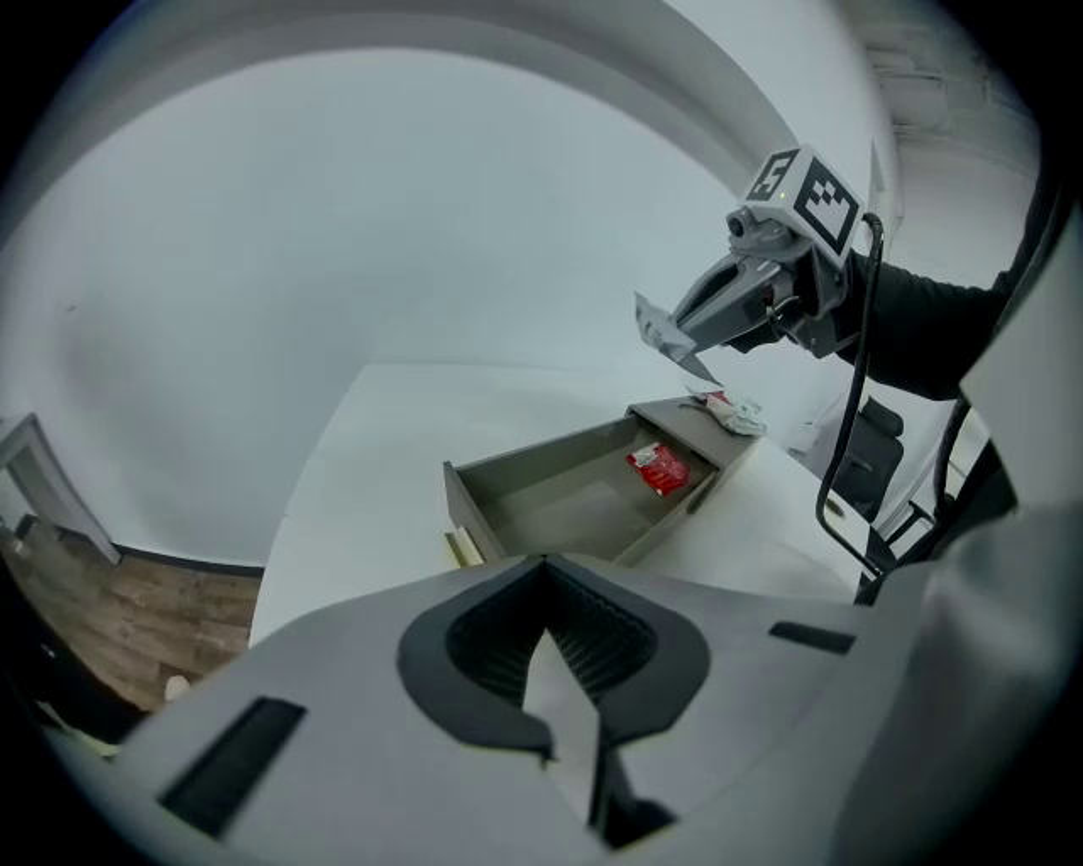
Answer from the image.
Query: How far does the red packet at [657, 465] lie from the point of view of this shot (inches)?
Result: 10.3 inches
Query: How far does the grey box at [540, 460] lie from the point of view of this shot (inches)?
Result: 8.5 inches
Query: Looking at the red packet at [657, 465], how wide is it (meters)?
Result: 0.060 meters
